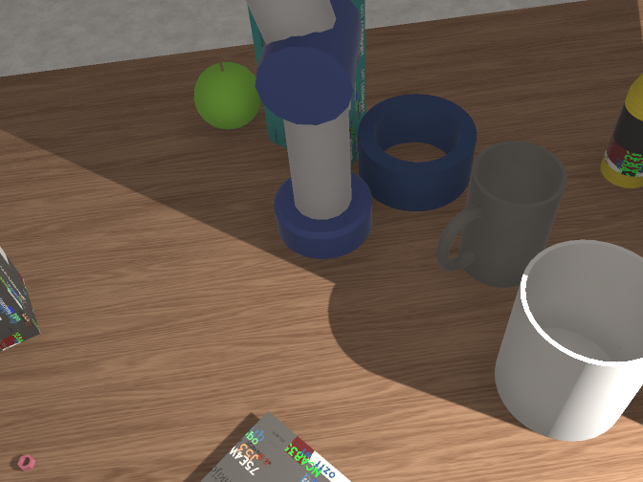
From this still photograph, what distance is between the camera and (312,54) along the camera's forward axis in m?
0.410

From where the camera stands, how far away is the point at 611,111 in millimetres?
663

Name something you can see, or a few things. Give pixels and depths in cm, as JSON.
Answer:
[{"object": "mug", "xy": [499, 222], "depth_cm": 48.2}]

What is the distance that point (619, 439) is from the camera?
0.459m

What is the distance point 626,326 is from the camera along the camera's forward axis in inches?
18.10

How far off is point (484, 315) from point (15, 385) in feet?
1.215

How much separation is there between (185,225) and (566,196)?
34.5 centimetres

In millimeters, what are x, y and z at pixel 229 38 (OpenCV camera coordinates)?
(-269, -589, 1923)

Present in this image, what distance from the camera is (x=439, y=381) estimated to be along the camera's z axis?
0.493 m

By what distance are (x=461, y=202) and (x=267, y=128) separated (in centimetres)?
20.2

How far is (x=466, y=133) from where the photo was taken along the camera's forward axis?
0.586 meters

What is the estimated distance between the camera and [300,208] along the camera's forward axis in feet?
1.806

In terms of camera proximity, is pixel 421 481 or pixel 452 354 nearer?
pixel 421 481

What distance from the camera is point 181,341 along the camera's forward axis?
0.526 m

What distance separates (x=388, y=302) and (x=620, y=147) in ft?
0.800

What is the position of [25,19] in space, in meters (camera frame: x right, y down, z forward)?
(-0.924, -0.691, 2.053)

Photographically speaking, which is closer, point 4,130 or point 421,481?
point 421,481

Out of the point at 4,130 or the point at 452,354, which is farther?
the point at 4,130
